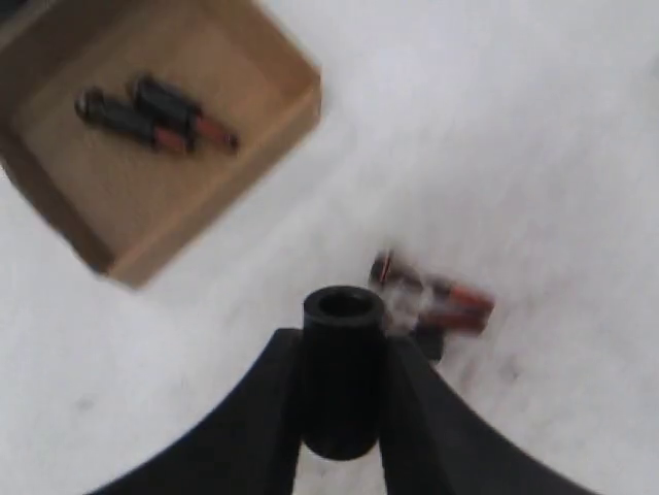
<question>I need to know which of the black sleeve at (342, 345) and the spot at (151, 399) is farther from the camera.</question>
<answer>I'd go with the spot at (151, 399).</answer>
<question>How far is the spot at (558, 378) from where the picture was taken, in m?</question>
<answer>0.308 m, roughly.</answer>
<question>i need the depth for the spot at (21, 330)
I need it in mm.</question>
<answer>Roughly 312 mm.</answer>
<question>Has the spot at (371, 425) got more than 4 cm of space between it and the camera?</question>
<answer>Yes.</answer>
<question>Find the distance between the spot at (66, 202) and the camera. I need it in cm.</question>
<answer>It's roughly 33.2 cm from the lens.</answer>
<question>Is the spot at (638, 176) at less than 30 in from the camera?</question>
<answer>Yes.</answer>
